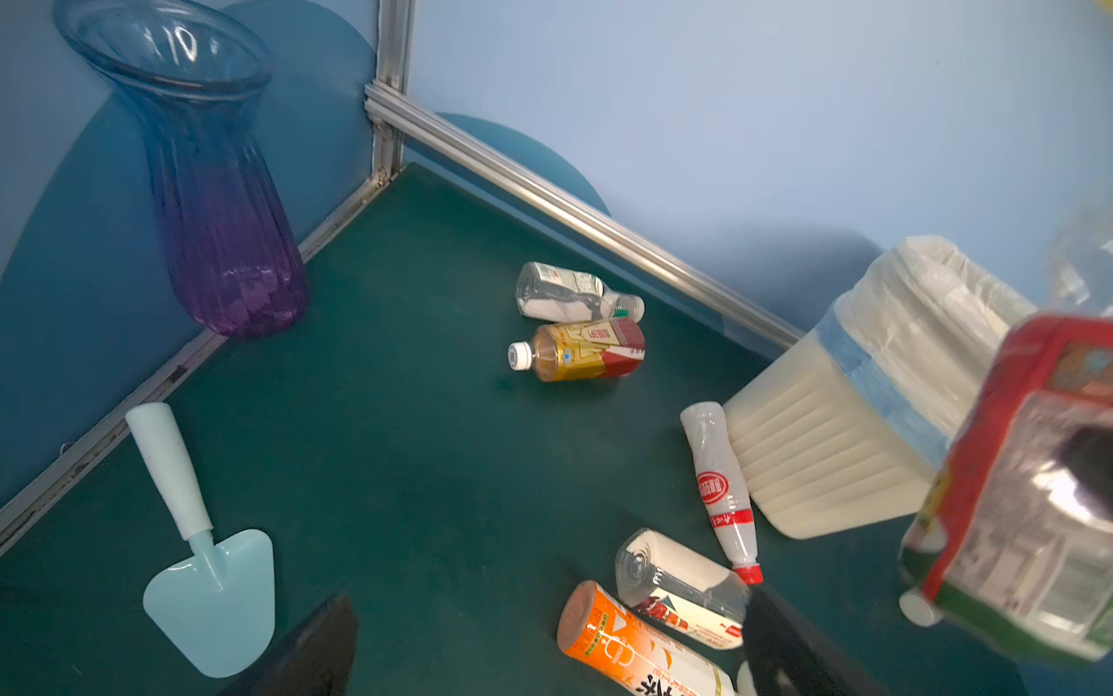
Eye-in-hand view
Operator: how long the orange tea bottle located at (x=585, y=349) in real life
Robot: 17.5 cm
